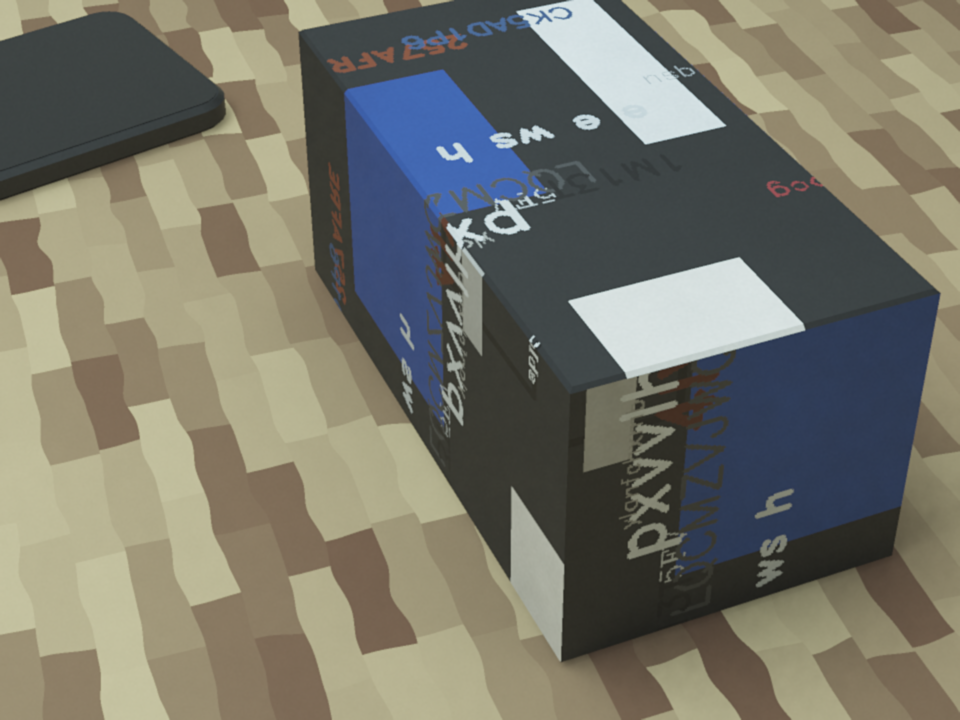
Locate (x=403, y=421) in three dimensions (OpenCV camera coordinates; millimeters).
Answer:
(-17, 13, 393)

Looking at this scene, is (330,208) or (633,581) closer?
(633,581)

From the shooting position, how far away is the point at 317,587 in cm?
35.3

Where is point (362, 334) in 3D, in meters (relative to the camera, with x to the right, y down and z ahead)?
(-0.027, -0.006, 0.411)

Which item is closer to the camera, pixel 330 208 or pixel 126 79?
pixel 330 208

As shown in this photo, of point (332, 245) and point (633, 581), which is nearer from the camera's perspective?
point (633, 581)

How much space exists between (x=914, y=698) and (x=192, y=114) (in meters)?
0.255

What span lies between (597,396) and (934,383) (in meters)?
0.132

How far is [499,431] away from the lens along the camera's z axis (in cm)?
33.6

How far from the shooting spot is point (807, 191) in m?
0.345

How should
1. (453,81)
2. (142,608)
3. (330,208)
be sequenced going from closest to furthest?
(142,608) → (453,81) → (330,208)

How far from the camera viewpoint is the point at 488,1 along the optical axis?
409mm

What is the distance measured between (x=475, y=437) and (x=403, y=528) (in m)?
0.028

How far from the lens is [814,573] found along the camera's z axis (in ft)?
1.153

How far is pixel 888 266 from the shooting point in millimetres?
325

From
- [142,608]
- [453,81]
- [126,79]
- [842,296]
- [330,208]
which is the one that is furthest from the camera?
[126,79]

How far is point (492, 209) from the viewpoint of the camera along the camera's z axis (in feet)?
1.117

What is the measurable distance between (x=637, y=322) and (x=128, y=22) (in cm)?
26.6

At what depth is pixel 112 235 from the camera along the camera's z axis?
0.452 m

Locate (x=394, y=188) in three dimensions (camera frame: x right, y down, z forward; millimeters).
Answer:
(-17, -34, 361)

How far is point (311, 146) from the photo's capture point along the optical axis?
0.413 metres

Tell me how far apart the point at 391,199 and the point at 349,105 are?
2.5cm

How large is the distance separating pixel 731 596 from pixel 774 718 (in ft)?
0.091
